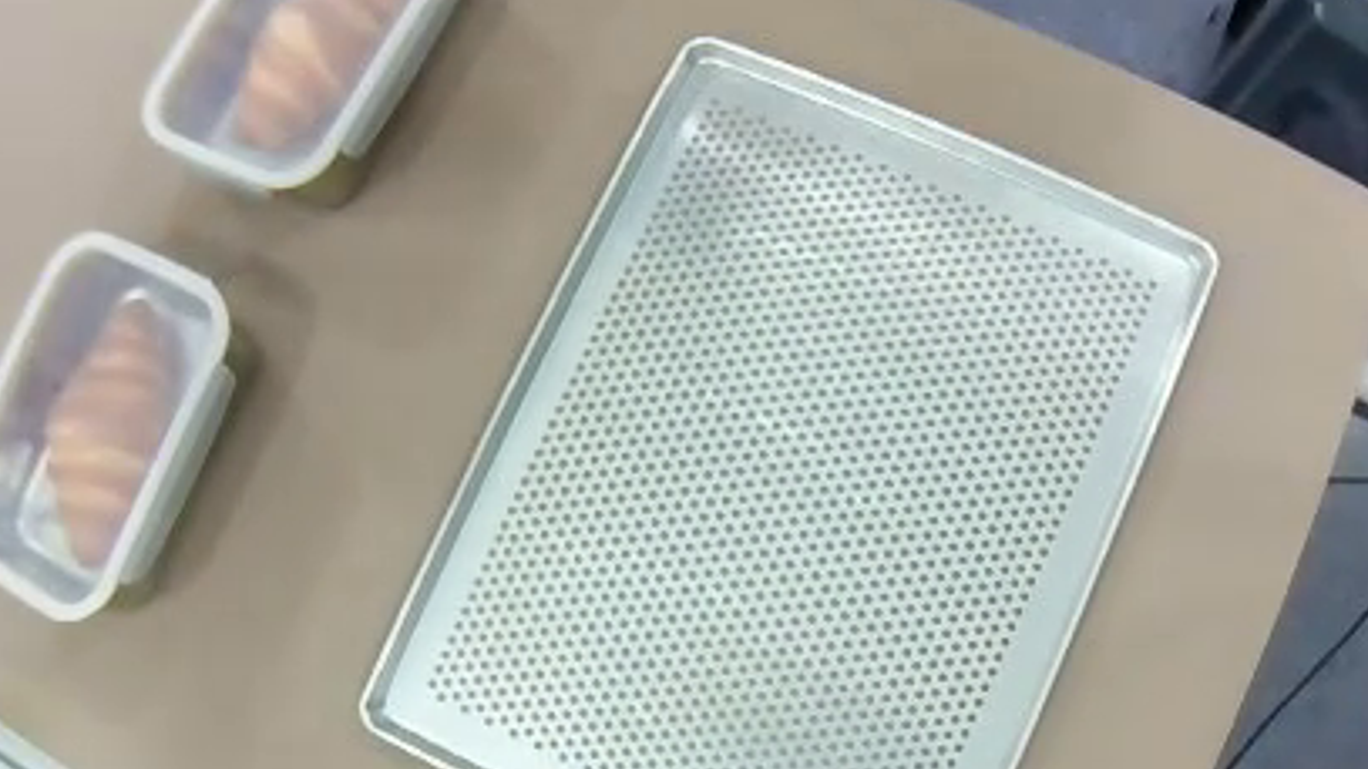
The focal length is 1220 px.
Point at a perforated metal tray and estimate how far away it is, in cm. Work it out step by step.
Position in the image: (818, 481)
Opposite edges: (518, 370), (1075, 623)
Span in pixels = √((1075 − 518)² + (623 − 370)²) = 612 px
Physical span ≈ 30.8 cm
Distance from the camera = focal length × physical span / span in pixels = 1220 × 30.8 / 612 = 61.4 cm
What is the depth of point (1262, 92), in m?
1.274
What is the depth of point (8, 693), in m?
0.615
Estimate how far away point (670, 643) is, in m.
0.597
